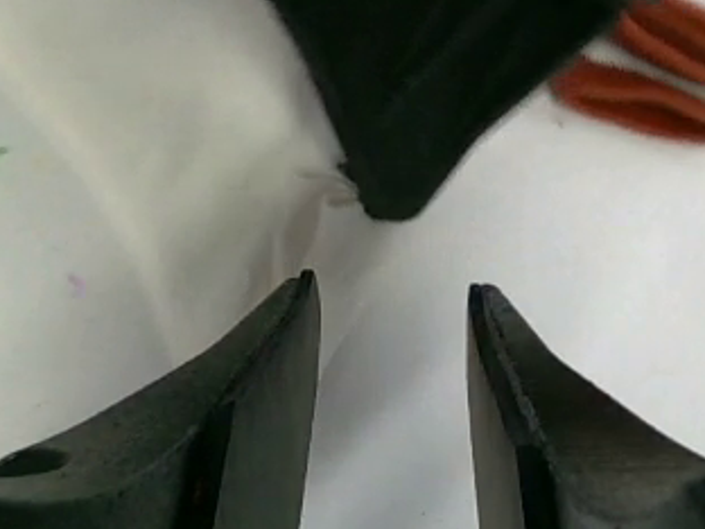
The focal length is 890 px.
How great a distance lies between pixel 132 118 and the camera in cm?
19.9

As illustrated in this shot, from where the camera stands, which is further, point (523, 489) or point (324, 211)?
point (324, 211)

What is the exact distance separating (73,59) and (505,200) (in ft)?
0.367

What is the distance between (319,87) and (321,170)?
0.048 m

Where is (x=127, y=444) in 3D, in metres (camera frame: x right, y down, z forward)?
(-0.020, 0.016, 0.083)

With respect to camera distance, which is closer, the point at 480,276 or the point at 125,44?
the point at 125,44

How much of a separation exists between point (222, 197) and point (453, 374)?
0.236 ft

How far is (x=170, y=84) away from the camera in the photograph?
7.96 inches

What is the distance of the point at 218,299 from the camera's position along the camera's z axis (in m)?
0.203

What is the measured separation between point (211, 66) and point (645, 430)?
0.486ft

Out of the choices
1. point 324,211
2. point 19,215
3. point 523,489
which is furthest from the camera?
point 324,211

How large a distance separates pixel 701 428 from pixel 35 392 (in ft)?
0.586

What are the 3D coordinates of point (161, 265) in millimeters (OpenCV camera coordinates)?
(-42, 0, 199)

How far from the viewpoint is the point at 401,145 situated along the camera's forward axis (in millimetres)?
187

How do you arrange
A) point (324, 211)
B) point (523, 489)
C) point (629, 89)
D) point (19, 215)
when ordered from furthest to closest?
point (629, 89) > point (324, 211) > point (19, 215) > point (523, 489)

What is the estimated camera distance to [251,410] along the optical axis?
100 millimetres

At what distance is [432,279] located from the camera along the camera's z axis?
0.223 meters

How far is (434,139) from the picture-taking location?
18.7 centimetres

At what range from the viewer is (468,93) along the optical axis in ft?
0.588

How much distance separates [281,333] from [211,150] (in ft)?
0.314

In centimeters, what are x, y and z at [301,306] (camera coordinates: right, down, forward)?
(-0.7, 0.6, 13.4)

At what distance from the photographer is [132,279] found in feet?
0.644

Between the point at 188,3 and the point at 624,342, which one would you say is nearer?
the point at 188,3
